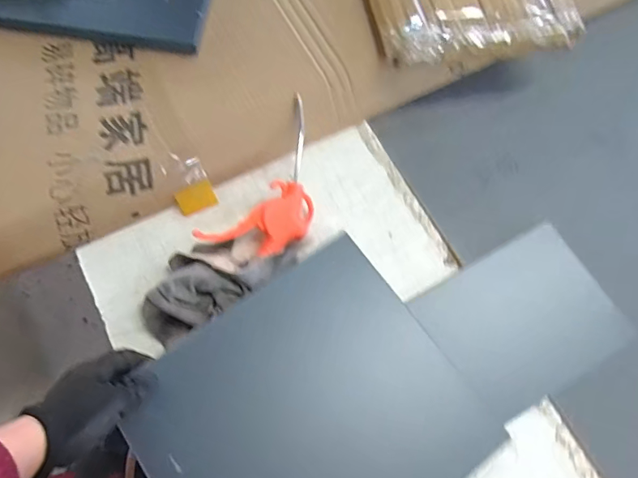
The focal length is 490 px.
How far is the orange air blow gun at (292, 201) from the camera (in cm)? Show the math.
Opposite edges: (300, 97), (195, 238)
Physical size ≈ 20.6 cm
Size in the image = √((300 − 195)² + (238 − 97)²) = 176 px
Depth = focal length × physical size ÷ size in the image = 490 × 20.6 ÷ 176 = 57.4 cm
